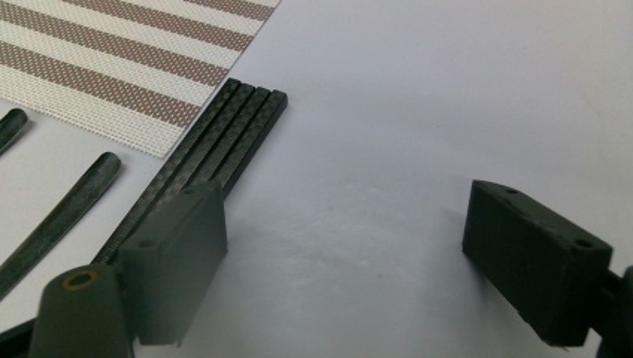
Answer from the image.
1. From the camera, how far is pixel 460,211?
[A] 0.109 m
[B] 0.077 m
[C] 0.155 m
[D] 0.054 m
A
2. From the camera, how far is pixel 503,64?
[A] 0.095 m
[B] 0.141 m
B
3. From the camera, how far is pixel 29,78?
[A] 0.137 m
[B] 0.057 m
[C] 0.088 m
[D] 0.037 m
A
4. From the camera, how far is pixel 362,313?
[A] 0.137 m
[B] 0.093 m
B
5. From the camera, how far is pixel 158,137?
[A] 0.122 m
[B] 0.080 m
A
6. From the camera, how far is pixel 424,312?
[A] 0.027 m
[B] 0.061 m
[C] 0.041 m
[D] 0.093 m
D
